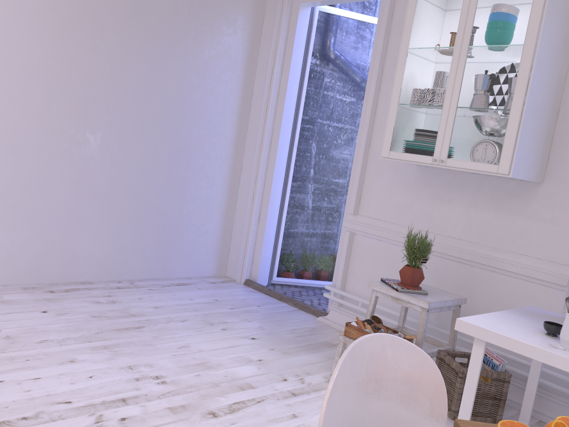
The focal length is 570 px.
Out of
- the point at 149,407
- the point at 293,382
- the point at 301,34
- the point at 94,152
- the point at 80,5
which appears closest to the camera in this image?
the point at 149,407

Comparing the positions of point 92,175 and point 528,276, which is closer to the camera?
point 528,276

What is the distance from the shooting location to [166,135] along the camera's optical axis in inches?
176

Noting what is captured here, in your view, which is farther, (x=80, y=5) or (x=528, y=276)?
(x=80, y=5)

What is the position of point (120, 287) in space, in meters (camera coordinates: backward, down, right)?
(-4.22, 0.56, -1.23)

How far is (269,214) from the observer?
15.9 ft

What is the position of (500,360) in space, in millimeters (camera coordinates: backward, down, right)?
(-2906, 749, 1096)

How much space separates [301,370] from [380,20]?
2.48 m

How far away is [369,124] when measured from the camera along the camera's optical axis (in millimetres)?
3979

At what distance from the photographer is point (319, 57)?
487 cm

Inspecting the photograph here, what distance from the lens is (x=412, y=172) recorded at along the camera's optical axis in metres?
3.76

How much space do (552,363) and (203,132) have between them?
10.9ft

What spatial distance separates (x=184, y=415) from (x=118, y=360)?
63 centimetres

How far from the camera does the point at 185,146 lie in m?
4.60

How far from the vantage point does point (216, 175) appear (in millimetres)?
4860

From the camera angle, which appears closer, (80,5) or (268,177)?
(80,5)

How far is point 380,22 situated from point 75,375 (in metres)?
3.04

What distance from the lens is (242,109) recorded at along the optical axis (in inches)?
194

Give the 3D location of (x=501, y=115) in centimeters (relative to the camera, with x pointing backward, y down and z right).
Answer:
(-292, -50, 110)

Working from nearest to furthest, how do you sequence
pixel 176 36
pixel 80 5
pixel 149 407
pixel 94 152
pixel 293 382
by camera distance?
pixel 149 407 < pixel 293 382 < pixel 80 5 < pixel 94 152 < pixel 176 36

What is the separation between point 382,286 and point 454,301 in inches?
15.7

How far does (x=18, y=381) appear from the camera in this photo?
249 centimetres

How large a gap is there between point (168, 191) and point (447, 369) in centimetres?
259
